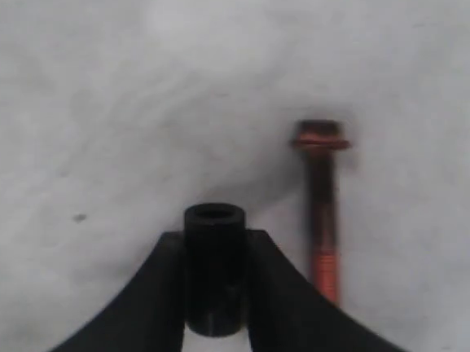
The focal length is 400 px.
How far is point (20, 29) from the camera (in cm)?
13.4
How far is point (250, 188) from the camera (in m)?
0.152
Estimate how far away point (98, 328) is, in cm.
7.0
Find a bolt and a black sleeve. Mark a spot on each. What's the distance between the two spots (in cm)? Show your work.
Bolt: at (322, 205), depth ≈ 14.8 cm
Black sleeve: at (215, 273), depth ≈ 10.5 cm
Gap across the image ≈ 4.2 cm
Depth gap = 14.8 - 10.5 = 4.3 cm
Distance = sqrt(gap across the image^2 + depth gap^2) = sqrt(4.2^2 + 4.3^2) = 6.0 cm
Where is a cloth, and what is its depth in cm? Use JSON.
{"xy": [72, 91], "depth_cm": 13.8}
